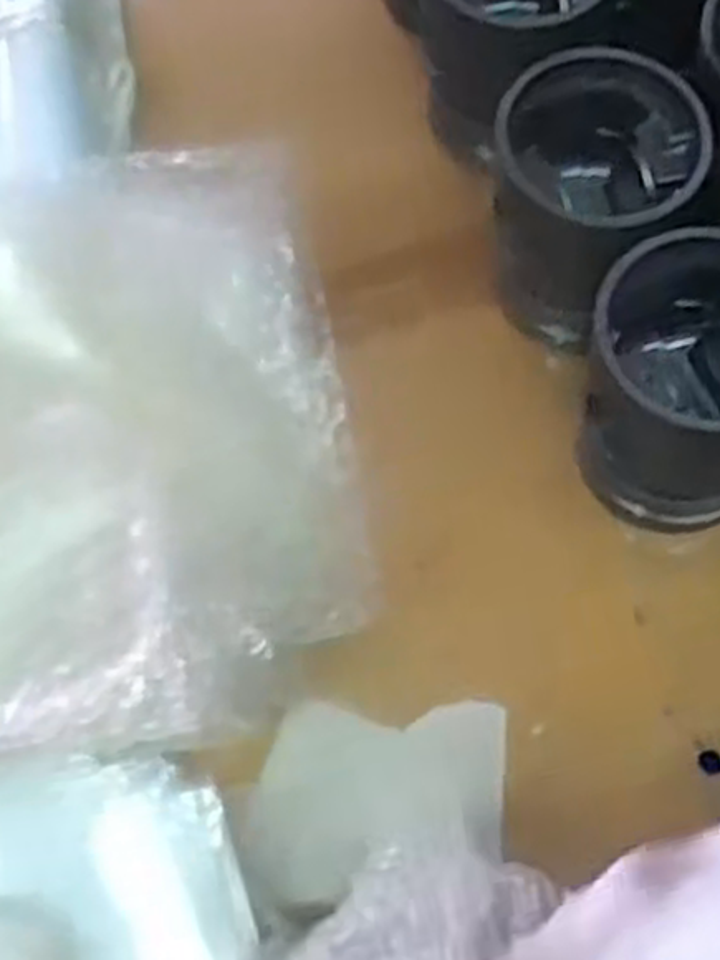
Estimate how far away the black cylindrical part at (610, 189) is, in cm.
56.8
